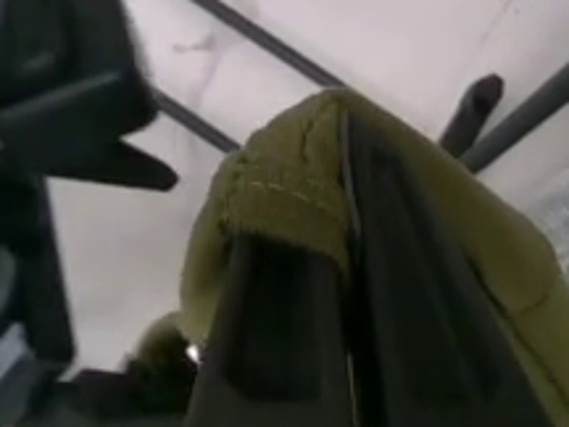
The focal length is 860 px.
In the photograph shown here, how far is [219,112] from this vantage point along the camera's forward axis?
1.012 m

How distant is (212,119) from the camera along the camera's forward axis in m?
1.007

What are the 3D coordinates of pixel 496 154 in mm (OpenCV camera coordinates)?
(191, -55, 779)

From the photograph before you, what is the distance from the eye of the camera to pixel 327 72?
1.046m

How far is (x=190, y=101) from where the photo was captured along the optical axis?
1.009 m

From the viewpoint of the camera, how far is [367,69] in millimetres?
1064

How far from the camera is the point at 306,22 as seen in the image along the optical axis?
1.067m

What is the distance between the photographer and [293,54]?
1.044 metres

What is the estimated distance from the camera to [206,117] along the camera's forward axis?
1.008 metres

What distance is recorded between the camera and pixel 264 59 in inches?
40.98
